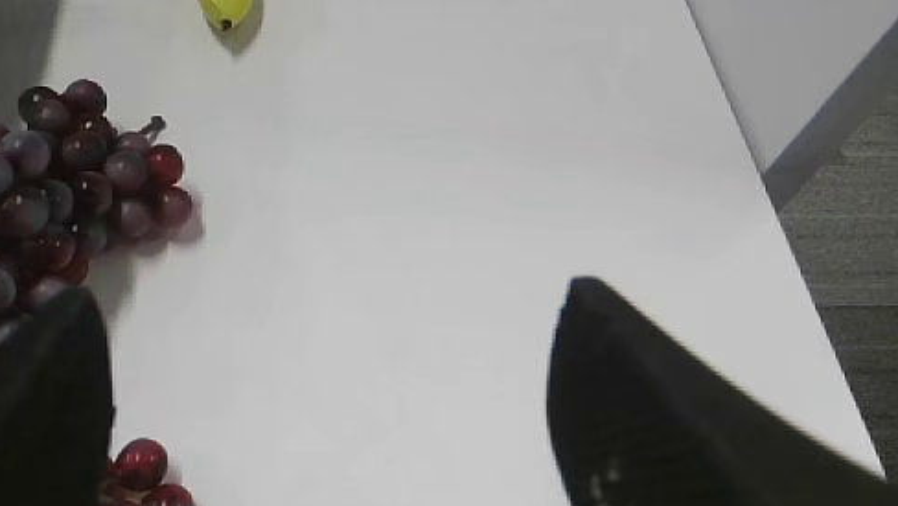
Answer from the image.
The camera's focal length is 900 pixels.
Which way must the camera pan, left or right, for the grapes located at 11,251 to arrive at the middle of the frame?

left

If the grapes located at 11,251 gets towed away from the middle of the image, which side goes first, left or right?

left

